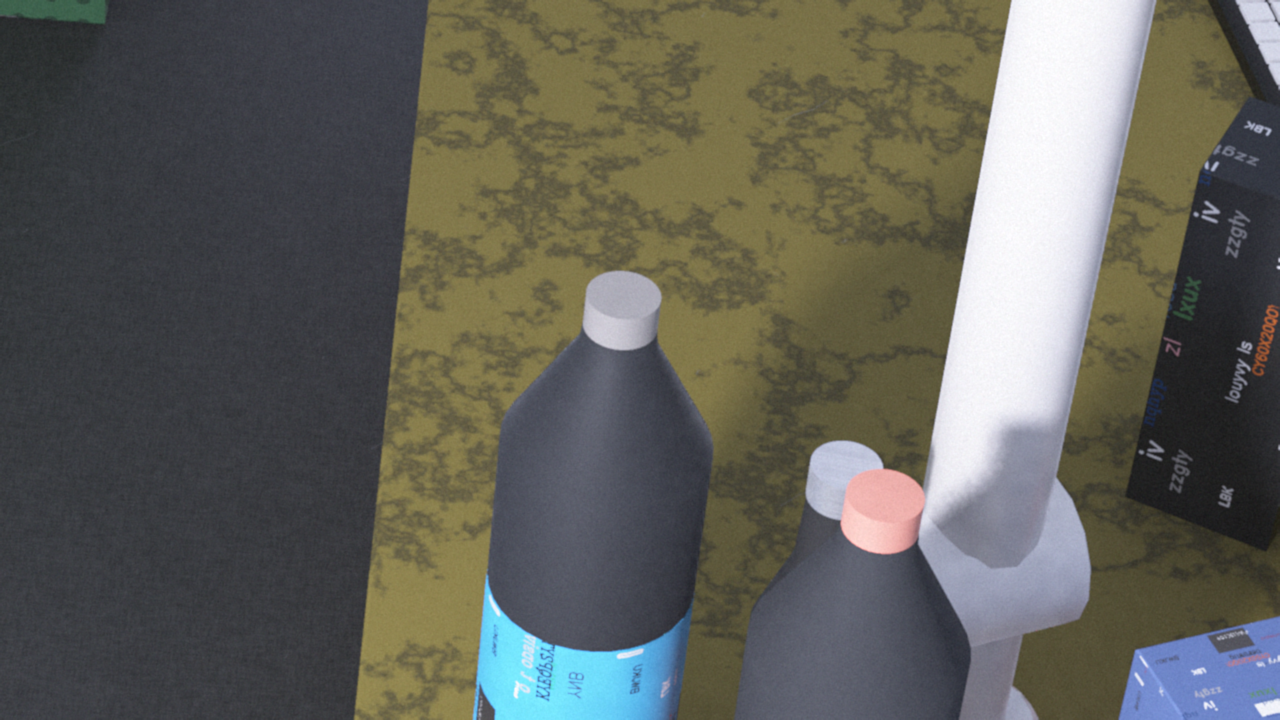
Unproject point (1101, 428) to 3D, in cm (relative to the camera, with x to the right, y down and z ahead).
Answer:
(23.3, 3.5, 206.7)

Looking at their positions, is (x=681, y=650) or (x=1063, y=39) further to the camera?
(x=681, y=650)

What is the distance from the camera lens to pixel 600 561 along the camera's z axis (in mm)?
1659

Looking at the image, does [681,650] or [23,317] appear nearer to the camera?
[681,650]

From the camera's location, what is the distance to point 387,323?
3.026 m

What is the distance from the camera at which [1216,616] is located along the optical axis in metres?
1.970

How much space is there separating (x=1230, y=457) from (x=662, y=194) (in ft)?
1.192

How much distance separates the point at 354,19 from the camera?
3.310 metres

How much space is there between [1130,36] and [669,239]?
0.605 m

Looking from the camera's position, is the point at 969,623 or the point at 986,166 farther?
the point at 969,623

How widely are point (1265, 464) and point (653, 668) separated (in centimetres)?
40.4

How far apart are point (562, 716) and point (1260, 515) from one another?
0.441 m

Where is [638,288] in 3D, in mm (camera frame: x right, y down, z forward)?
(-1, -28, 1629)

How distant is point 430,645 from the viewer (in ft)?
6.255

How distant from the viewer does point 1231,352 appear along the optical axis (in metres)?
1.947

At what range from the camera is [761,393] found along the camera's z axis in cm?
206.4

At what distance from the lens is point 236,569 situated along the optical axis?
281.4 centimetres
